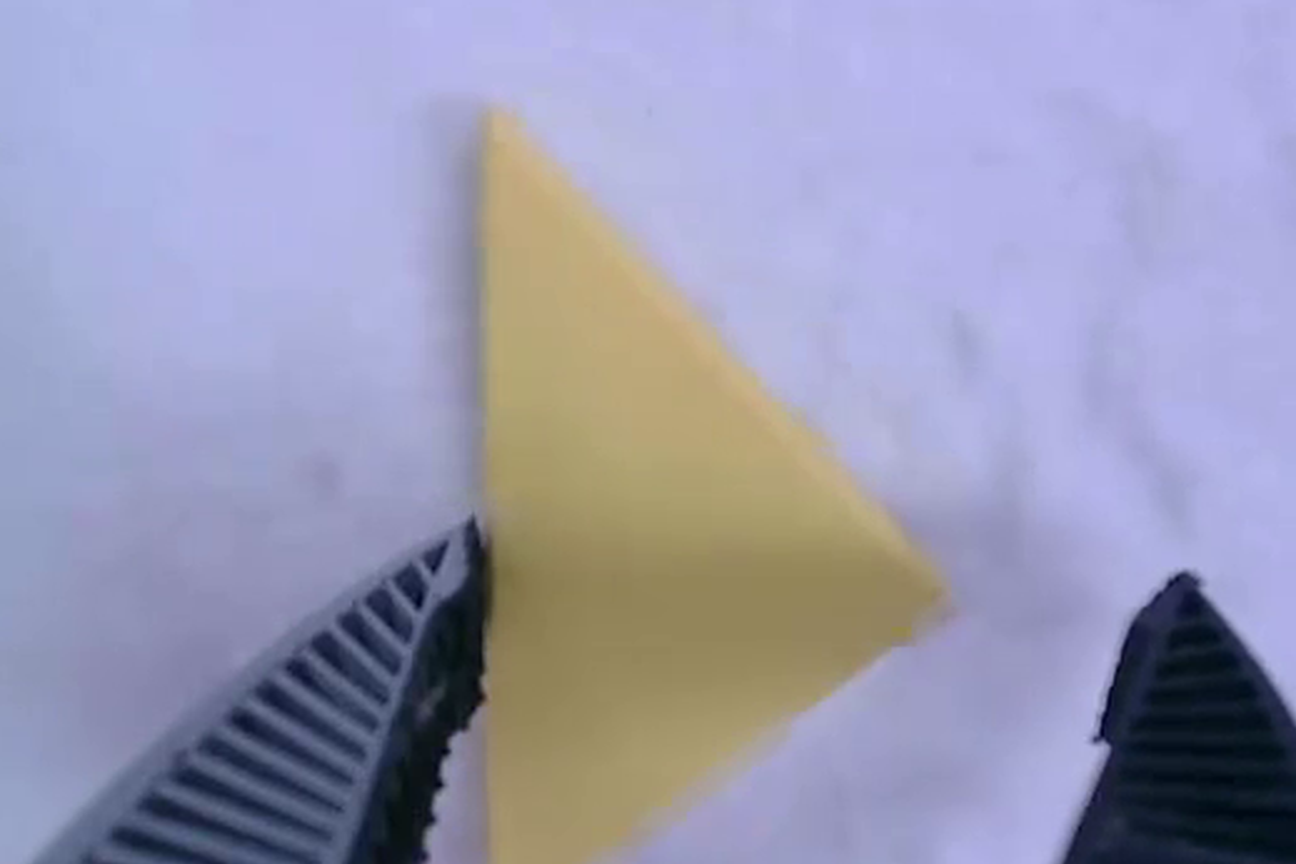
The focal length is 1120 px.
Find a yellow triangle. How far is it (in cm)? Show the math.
Pixel: (697, 578)
Edges: (490, 525), (887, 521)
Apparent span = sqrt((887 - 490)^2 + (525 - 521)^2) = 397 px
Real span ≈ 4.2 cm
Distance = focal length * real span / apparent span = 1120 * 4.2 / 397 = 11.8 cm
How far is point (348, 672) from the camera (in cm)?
9.9
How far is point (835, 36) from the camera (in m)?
0.107
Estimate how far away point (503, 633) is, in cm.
12.5
